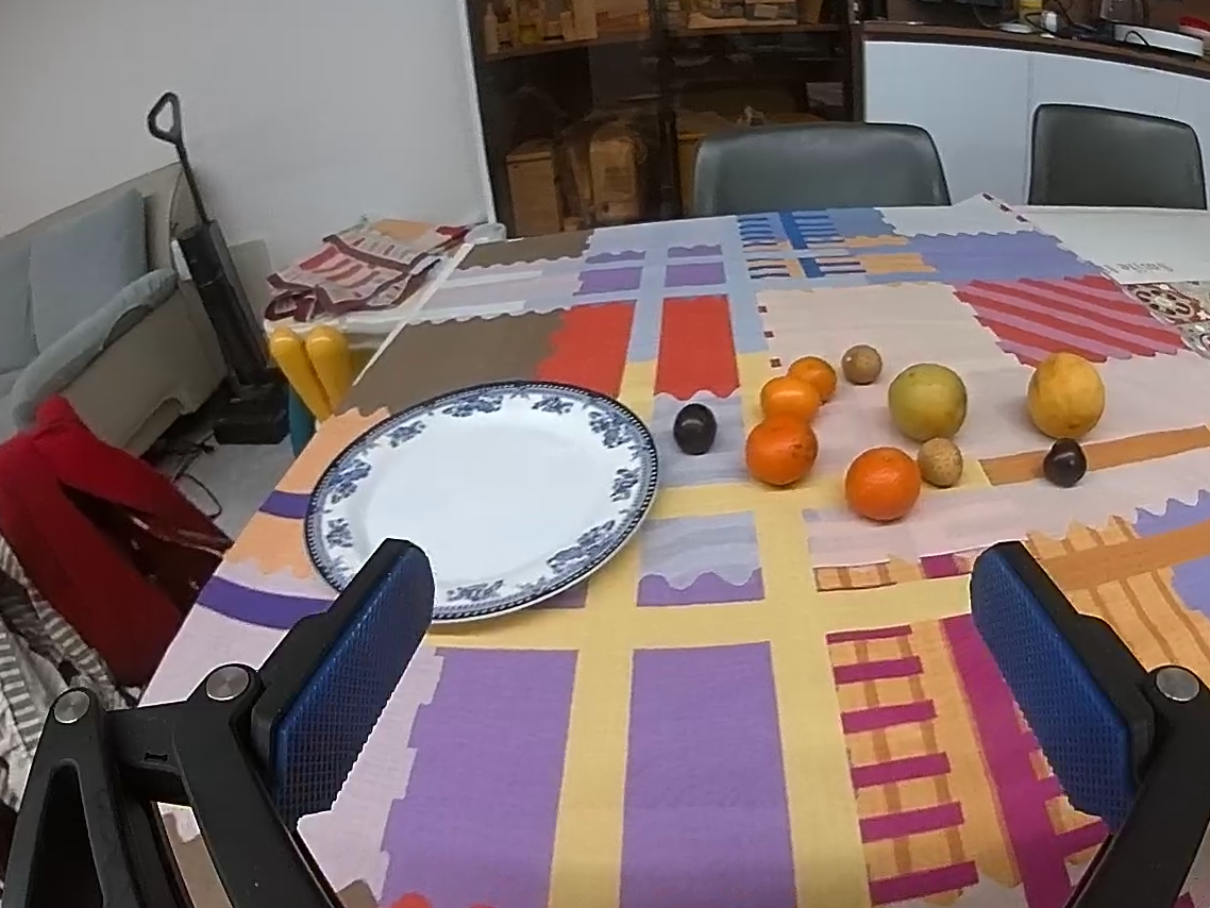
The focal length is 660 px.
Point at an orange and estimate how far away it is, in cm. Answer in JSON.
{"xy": [883, 480], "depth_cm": 32.9}
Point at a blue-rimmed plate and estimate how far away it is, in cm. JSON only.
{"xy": [517, 484], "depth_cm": 38.1}
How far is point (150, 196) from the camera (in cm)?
155.2
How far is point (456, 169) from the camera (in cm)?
171.8
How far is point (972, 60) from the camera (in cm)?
122.0
